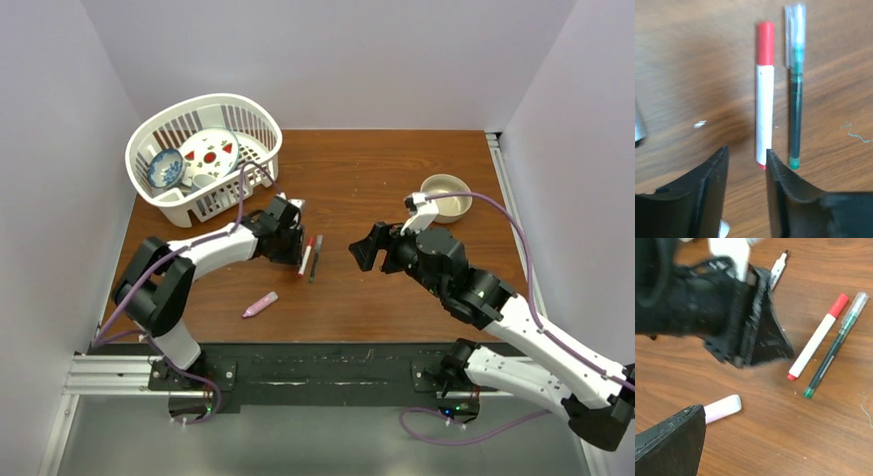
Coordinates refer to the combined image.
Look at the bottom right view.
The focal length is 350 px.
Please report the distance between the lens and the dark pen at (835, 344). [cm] 40.0 cm
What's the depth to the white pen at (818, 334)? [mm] 417 mm
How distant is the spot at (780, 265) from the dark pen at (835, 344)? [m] 0.151 m
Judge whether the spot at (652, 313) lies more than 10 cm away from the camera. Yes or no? Yes
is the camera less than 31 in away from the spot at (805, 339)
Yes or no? Yes
